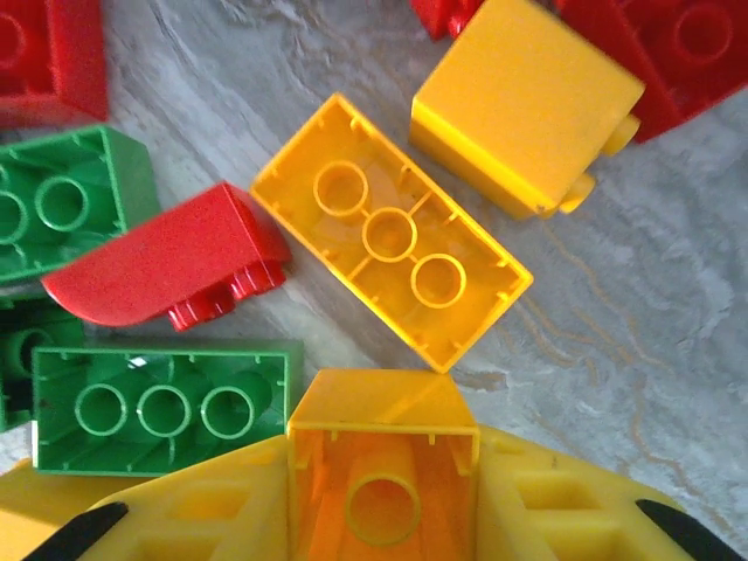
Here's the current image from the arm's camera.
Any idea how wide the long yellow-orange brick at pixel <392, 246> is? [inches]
roughly 1.2 in
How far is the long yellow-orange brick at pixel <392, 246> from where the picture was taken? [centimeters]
roughly 11.3 cm
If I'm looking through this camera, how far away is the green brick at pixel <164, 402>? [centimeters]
roughly 11.6 cm
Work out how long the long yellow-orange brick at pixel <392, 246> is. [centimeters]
roughly 6.3 cm
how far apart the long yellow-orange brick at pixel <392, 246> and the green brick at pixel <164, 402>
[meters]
roughly 0.071 m
